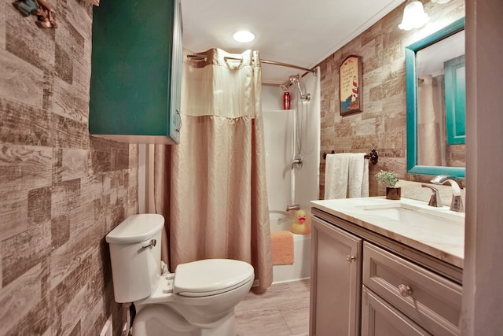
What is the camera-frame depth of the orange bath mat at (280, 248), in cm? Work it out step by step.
Opposite edges: (281, 230), (283, 265)
True size across the line of sight ~ 32.6 cm
Size in pixels = sqrt((283 - 281)**2 + (265 - 230)**2) = 35 px
Focal length ~ 210 px
Depth = focal length * true size / size in pixels = 210 * 32.6 / 35 = 195.6 cm
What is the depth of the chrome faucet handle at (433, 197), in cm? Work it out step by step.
Opposite edges: (428, 184), (436, 207)
True size across the line of sight ~ 12.1 cm
Size in pixels = sqrt((436 - 428)**2 + (207 - 184)**2) = 24 px
Depth = focal length * true size / size in pixels = 210 * 12.1 / 24 = 105.9 cm
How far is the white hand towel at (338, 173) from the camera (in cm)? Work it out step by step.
Opposite edges: (337, 153), (334, 199)
True size across the line of sight ~ 35.9 cm
Size in pixels = sqrt((337 - 334)**2 + (199 - 153)**2) = 46 px
Depth = focal length * true size / size in pixels = 210 * 35.9 / 46 = 163.9 cm
